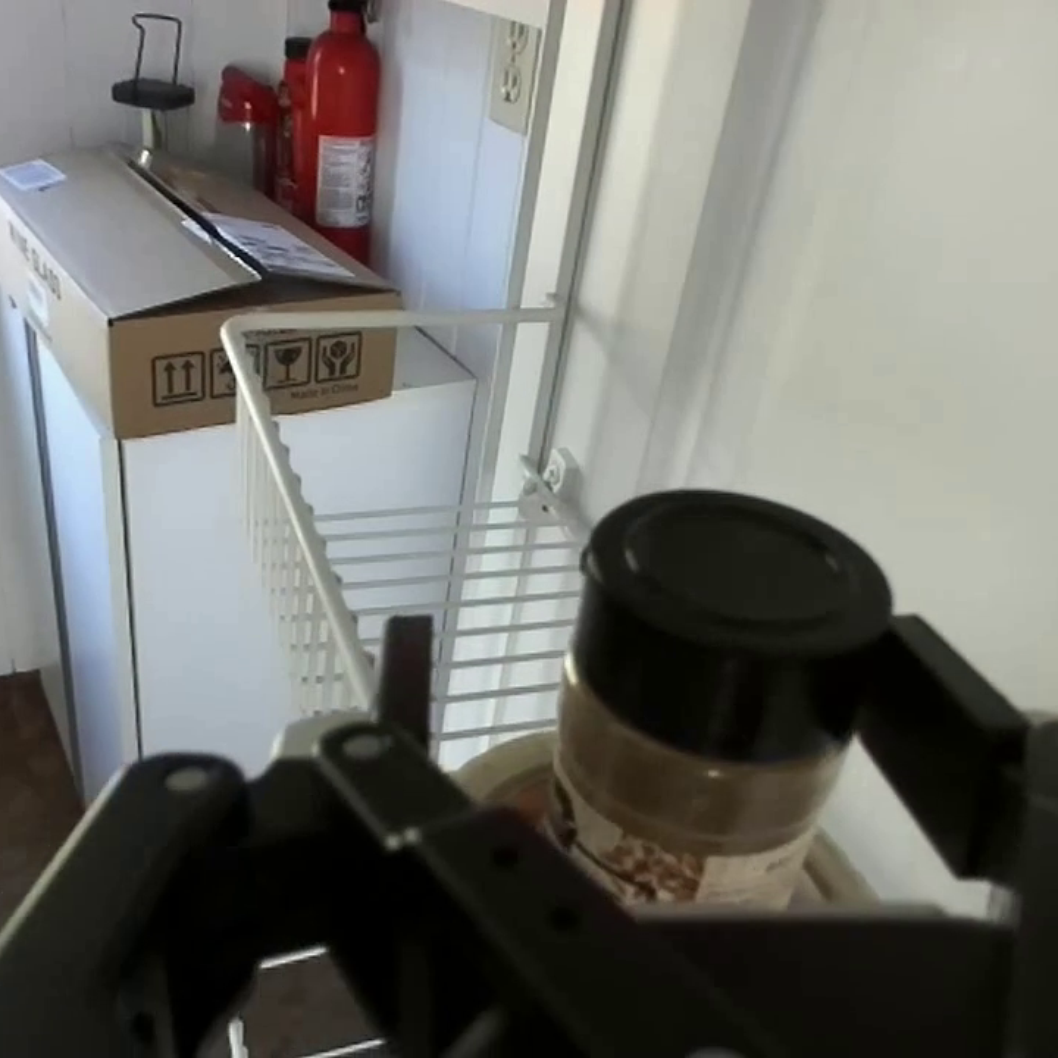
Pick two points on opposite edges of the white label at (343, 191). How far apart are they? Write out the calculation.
Physical span ≈ 9.7 cm
Opposite edges: (342, 227), (346, 138)
Apparent span = √((346 - 342)² + (227 - 138)²) = 89 px
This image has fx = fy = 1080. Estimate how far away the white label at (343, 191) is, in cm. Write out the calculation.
Distance = focal length · physical span / apparent span = 1080 · 9.7 / 89 = 117.7 cm
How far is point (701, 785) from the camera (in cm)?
14.7
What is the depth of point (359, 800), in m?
0.11
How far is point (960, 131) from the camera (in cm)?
23.5
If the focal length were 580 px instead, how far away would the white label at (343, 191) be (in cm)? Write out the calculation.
Distance = focal length · physical span / apparent span = 580 · 9.7 / 89 = 63.2 cm
